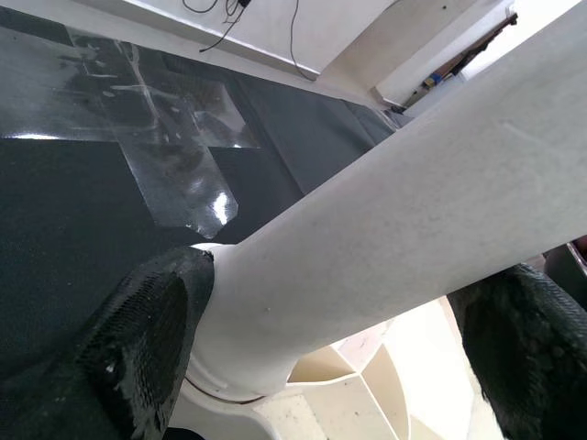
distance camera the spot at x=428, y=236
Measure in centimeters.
6.3
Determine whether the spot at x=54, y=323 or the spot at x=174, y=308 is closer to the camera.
spot at x=174, y=308
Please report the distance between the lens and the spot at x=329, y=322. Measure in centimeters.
7.7
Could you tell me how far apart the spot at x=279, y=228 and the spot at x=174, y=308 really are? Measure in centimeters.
2.7
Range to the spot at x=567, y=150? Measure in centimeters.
5.3
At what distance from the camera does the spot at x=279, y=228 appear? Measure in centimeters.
8.2
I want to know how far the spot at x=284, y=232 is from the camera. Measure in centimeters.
8.0
